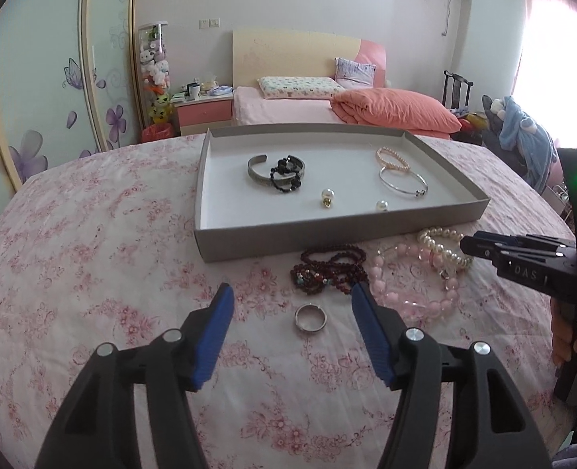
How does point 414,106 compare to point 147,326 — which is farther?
point 414,106

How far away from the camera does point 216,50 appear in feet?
5.16

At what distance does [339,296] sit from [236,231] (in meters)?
0.09

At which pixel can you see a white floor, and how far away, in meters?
(270, 208), 0.234 meters

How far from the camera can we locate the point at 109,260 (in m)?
0.17

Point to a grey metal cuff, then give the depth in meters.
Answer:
[257, 167], 0.285 meters

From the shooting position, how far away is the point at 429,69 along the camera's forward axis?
202.7 centimetres

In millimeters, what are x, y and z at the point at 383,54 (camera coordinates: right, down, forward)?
(934, -1777, 1799)

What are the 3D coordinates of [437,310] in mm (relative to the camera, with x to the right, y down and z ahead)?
(107, 56, 148)

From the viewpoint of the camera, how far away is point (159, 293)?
0.525 feet

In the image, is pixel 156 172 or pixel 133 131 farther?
pixel 133 131

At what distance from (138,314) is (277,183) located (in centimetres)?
18.4

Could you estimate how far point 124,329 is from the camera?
0.14 meters

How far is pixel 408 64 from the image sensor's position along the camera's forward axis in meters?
1.97

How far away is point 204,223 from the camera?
20.5cm

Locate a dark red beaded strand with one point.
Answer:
(331, 266)

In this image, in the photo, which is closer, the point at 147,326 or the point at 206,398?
the point at 206,398

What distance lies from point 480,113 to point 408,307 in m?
2.53

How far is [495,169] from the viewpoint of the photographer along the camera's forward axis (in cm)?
39.6

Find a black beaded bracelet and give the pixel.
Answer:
(285,177)

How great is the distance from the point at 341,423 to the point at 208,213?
202 millimetres

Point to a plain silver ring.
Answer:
(311, 317)
